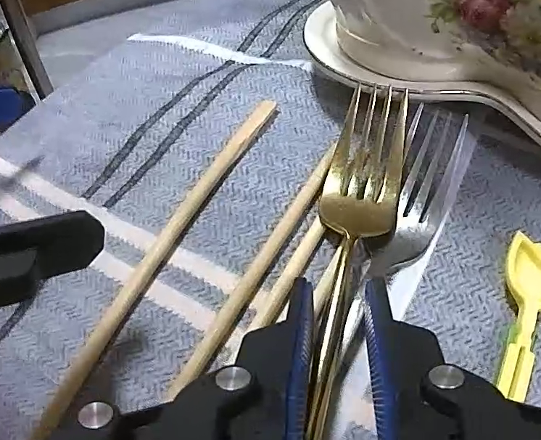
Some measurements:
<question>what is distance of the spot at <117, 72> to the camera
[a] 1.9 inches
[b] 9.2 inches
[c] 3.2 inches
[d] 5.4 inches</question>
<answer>b</answer>
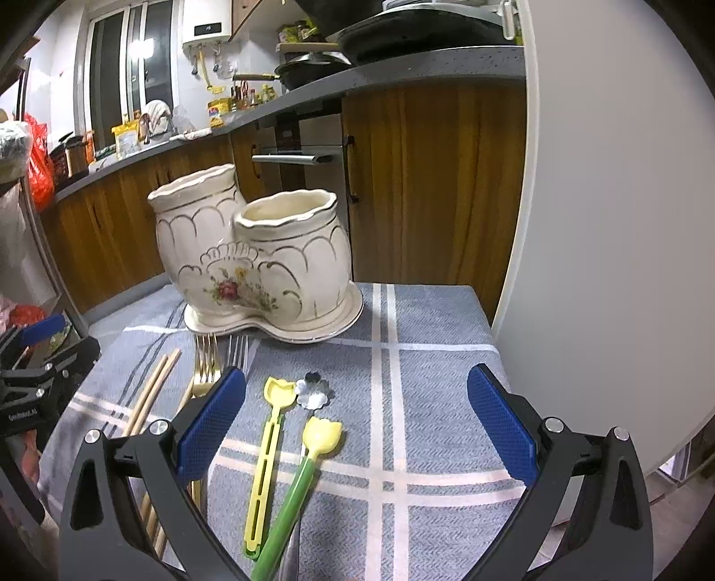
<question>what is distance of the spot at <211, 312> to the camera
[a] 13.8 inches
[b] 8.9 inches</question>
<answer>b</answer>
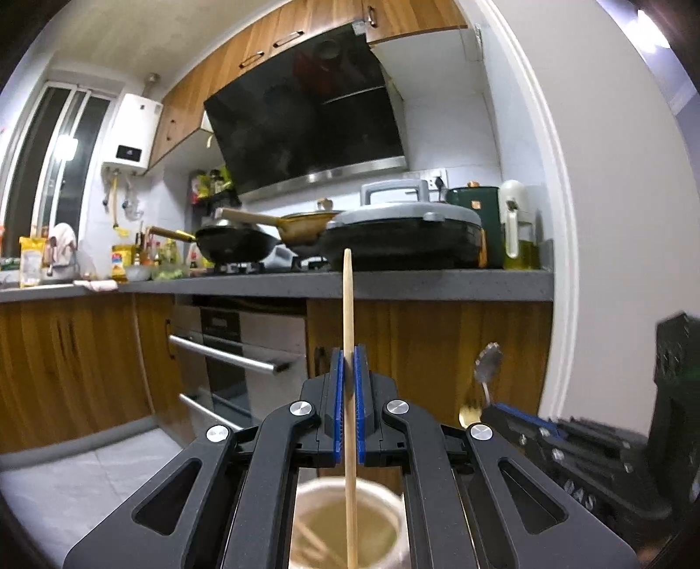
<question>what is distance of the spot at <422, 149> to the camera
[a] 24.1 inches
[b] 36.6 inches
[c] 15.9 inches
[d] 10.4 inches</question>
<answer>b</answer>
